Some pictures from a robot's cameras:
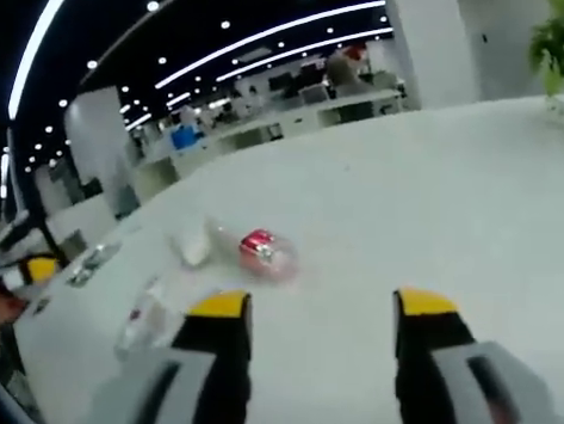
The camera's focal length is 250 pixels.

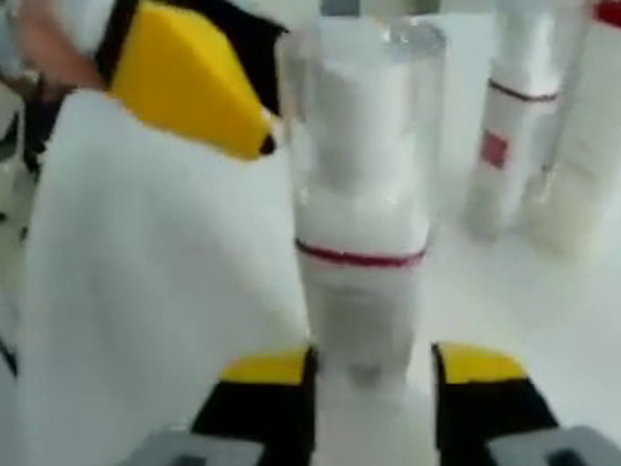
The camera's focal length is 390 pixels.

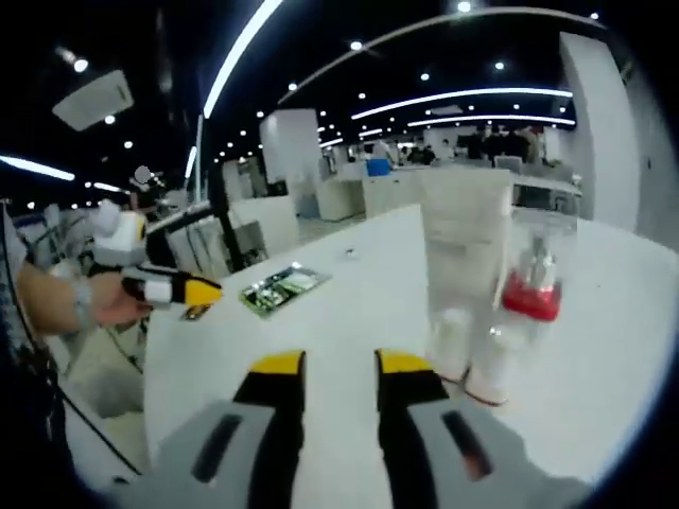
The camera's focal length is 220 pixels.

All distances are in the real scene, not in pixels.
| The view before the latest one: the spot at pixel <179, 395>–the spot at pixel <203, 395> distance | 11 mm. |
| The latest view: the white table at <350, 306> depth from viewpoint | 322 mm. |
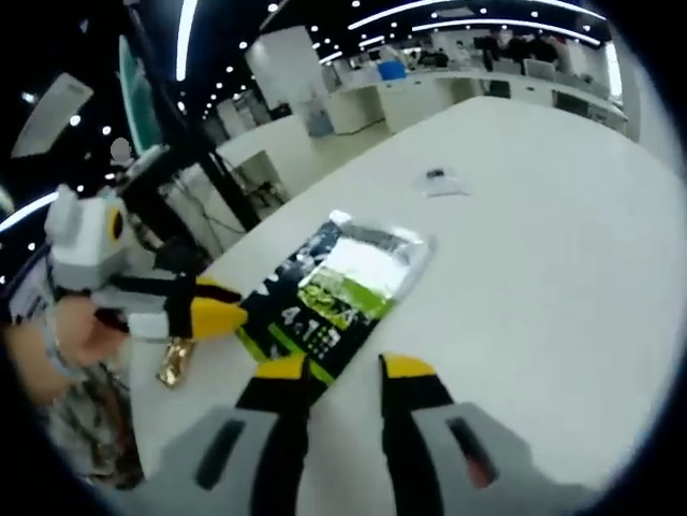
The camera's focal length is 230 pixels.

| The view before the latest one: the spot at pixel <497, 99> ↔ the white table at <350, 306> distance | 5207 mm. |
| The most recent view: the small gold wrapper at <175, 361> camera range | 165 mm. |
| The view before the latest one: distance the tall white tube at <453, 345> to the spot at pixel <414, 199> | 2723 mm. |
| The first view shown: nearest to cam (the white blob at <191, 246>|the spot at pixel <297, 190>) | The white blob at <191, 246>. |
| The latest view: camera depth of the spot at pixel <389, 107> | 2269 mm. |
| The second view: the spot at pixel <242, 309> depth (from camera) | 171 mm. |
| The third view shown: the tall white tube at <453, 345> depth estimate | 99 mm. |
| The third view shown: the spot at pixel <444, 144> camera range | 4114 mm. |
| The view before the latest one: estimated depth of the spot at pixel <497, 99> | 2863 mm. |
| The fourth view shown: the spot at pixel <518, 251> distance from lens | 135 mm. |
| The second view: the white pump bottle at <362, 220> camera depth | 85 mm. |
